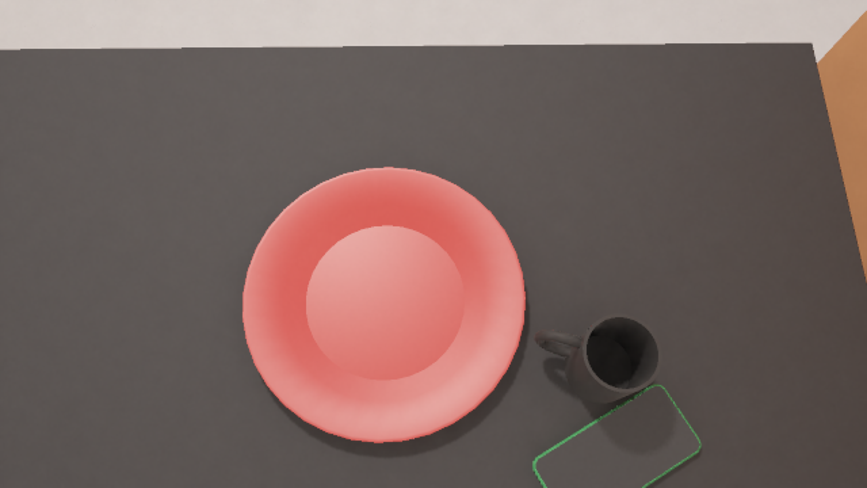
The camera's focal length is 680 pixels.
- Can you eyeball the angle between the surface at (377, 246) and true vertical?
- 90 deg
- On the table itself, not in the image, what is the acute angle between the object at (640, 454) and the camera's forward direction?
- 60 deg
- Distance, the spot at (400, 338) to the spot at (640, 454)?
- 24 cm
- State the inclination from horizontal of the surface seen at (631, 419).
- 0 deg
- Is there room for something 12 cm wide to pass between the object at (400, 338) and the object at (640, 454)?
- nope
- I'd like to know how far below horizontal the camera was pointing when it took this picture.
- 71 deg
